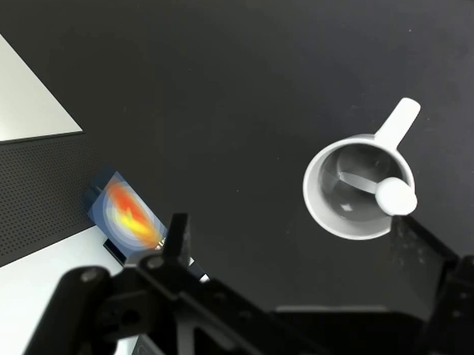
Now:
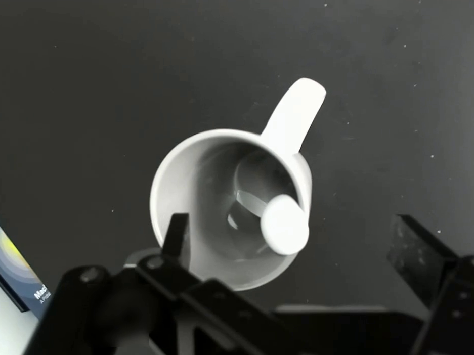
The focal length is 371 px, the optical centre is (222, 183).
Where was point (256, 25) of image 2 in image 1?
[354, 47]
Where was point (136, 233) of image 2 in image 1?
[256, 206]
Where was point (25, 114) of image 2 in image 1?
[166, 119]
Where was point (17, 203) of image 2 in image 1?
[161, 186]
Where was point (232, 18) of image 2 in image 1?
[334, 42]
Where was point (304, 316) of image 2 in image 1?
on the gripper
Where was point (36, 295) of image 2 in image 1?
hidden
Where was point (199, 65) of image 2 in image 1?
[307, 79]
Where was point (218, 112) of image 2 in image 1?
[323, 113]
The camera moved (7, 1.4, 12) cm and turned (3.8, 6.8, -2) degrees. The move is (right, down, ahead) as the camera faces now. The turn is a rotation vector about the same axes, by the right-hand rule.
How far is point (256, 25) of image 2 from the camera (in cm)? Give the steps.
In image 1: (354, 47)
Lens distortion: small
Without the rotation = (354, 47) rotated by (-3.8, -6.8, 2) degrees = (308, 82)
Disparity in y = 82 - 25 = 57 px
Pixels from centre = 82 - 183 = -101 px
Depth = (focal length * move down - pixels from centre * move ahead) / disparity = (371 * 1.4 - (-101) * 12) / 57 = (519.4 - (-1212)) / 57 = 1731.4 / 57 = 30.4 cm
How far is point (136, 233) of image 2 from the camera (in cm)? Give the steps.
In image 1: (256, 206)
Lens distortion: small
Without the rotation = (256, 206) rotated by (-3.8, -6.8, 2) degrees = (211, 231)
Disparity in x = 211 - 136 = 75 px
Pixels from centre = 211 - 222 = -11 px
Depth = (focal length * move right - pixels from centre * move ahead) / disparity = (371 * 7 - (-11) * 12) / 75 = (2597 - (-132)) / 75 = 2729 / 75 = 36.4 cm
